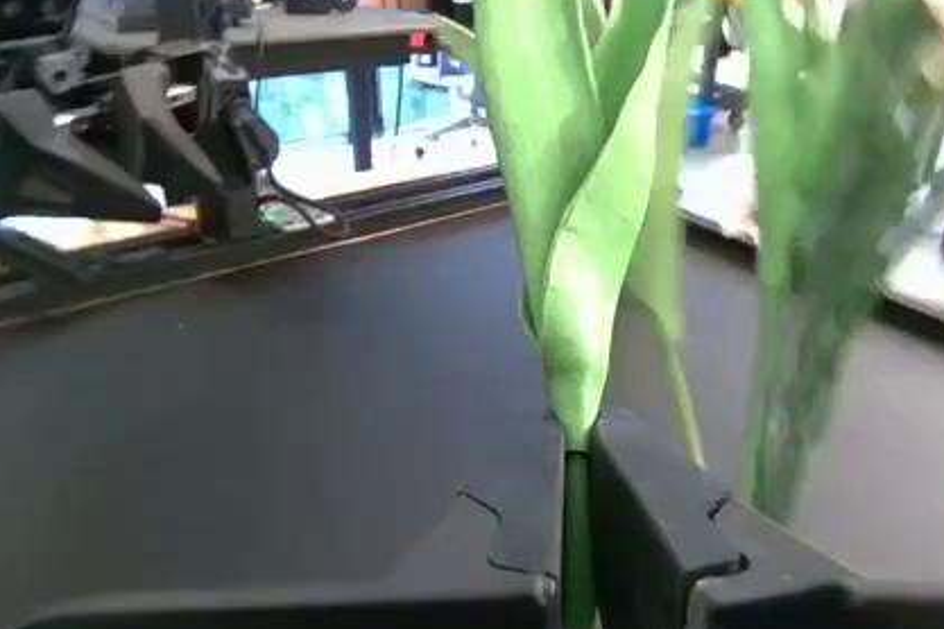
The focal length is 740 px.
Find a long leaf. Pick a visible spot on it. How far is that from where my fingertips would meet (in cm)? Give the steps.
Where the fingertips would meet: at (593, 435), depth ≈ 10.9 cm
Long leaf: at (537, 73), depth ≈ 10.7 cm
Forward = object depth - fingertip depth = 10.7 - 10.9 = -0.2 cm
Right of the fingertips ≈ -0.8 cm
Down from the fingertips ≈ -5.3 cm
Straight-line distance = sqrt(forward^2 + right^2 + down^2) = sqrt((-0.2)^2 + (-0.8)^2 + (-5.3)^2) = 5.4 cm
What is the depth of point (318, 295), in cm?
59.9
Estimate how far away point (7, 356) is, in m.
0.500
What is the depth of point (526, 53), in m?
0.107
